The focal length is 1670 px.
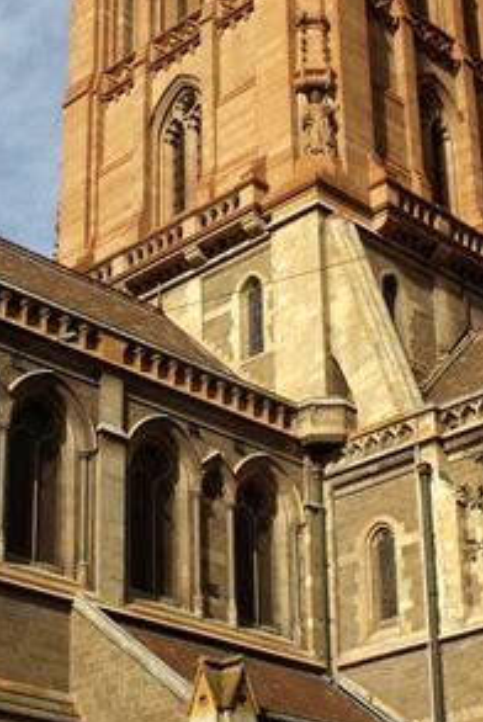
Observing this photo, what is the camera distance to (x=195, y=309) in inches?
1538

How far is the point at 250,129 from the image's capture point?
3983 centimetres

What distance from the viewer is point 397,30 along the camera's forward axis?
1661 inches

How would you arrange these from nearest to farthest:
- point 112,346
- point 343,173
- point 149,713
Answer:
point 149,713, point 112,346, point 343,173

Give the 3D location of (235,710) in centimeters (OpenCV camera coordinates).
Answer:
(-9, 490, 2422)

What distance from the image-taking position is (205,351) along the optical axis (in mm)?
37884

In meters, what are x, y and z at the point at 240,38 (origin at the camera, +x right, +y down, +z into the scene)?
(-0.03, -8.08, 41.46)

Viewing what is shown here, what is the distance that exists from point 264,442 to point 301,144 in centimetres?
774

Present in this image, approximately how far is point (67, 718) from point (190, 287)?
14.7 m

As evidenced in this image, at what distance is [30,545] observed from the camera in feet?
92.9

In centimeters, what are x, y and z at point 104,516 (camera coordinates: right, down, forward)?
(-236, 266, 2930)

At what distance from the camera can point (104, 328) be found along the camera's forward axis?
30.6 meters

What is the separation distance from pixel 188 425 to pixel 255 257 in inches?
282

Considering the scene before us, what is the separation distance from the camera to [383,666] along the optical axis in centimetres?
3177

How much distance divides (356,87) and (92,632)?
16.8 metres

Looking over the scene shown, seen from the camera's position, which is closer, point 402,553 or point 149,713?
point 149,713

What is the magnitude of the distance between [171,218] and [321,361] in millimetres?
8185

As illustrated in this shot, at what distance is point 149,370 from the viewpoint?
1237 inches

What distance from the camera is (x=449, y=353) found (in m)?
38.2

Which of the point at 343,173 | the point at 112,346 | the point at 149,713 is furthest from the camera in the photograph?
the point at 343,173

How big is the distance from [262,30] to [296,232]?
244 inches

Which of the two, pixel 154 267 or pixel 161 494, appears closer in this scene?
pixel 161 494

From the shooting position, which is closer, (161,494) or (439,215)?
(161,494)
